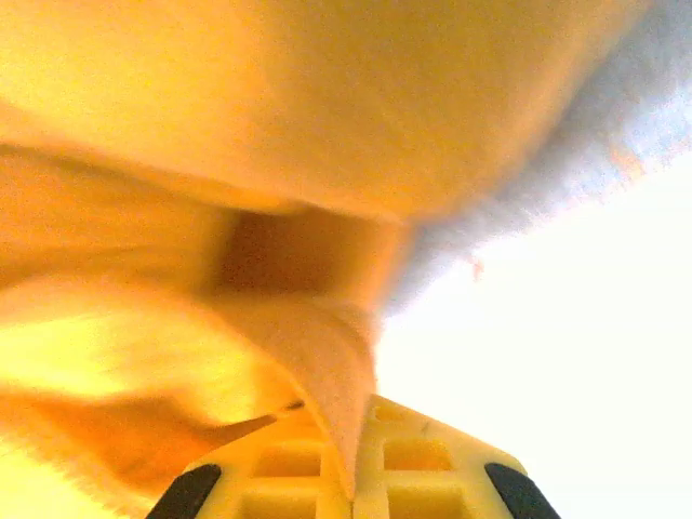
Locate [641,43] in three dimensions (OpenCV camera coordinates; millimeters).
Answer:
(58, -43, 82)

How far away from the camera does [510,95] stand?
8.8 centimetres

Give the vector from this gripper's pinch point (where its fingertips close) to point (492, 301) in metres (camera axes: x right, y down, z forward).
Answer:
(0.043, -0.023, 0.035)

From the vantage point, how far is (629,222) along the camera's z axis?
9.9 cm

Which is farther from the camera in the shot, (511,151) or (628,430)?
(628,430)

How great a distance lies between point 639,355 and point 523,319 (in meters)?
0.030

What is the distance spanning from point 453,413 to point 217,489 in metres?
0.121

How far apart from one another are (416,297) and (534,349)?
0.039 metres

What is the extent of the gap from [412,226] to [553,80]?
52 mm

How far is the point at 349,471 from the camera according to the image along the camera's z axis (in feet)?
0.199

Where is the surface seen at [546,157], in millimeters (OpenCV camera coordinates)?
(48, -25, 101)

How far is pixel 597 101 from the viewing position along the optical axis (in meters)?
0.090

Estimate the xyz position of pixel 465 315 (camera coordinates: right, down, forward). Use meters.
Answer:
(0.038, 0.018, 0.135)

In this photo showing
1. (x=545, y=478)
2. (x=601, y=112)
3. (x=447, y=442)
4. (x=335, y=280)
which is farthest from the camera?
(x=545, y=478)

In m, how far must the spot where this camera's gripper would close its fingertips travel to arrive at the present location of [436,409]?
0.082

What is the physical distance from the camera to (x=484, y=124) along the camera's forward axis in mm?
93

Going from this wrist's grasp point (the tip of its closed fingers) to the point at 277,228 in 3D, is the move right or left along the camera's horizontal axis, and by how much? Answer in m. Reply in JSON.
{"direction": "left", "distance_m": 0.020}

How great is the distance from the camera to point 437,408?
16.4cm

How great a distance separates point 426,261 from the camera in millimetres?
133

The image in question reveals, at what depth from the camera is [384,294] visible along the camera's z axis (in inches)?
5.45

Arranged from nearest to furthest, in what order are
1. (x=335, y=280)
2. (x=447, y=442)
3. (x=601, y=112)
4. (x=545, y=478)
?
(x=447, y=442) → (x=601, y=112) → (x=335, y=280) → (x=545, y=478)

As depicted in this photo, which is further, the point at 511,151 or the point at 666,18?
the point at 511,151

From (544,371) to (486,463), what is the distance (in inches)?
3.08

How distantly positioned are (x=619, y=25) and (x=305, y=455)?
100 mm

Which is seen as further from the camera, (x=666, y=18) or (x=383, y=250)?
(x=383, y=250)

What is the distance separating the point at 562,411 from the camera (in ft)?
0.440

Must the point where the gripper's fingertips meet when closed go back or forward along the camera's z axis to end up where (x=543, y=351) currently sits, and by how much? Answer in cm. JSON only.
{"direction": "forward", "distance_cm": 3.4}
